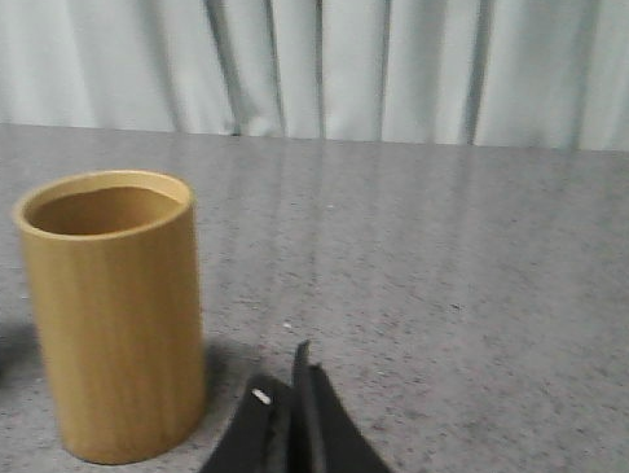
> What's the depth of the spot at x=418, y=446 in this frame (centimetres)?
33.0 cm.
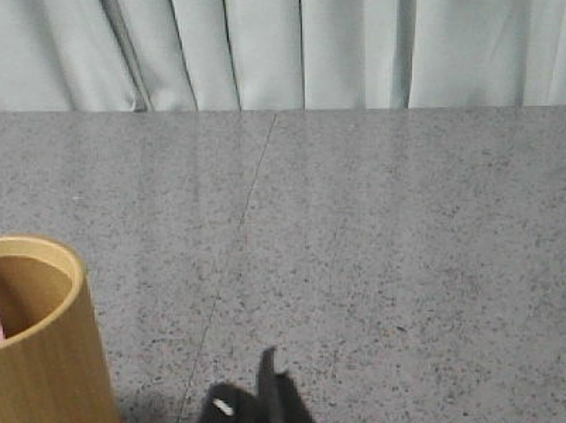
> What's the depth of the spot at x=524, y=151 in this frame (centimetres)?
64.3 cm.
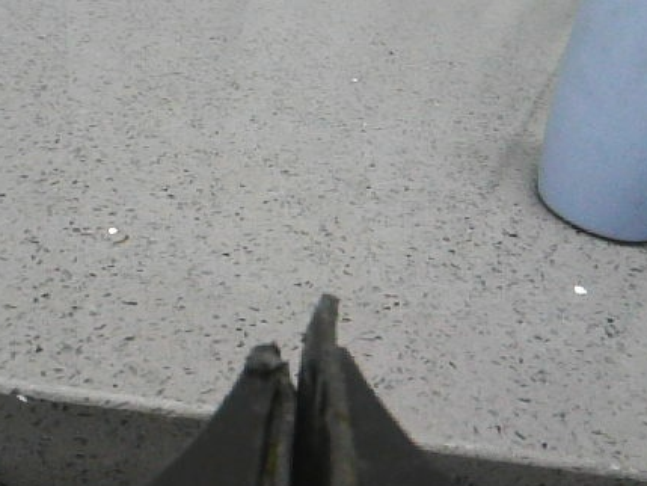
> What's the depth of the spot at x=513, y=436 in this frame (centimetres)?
19.5 cm.
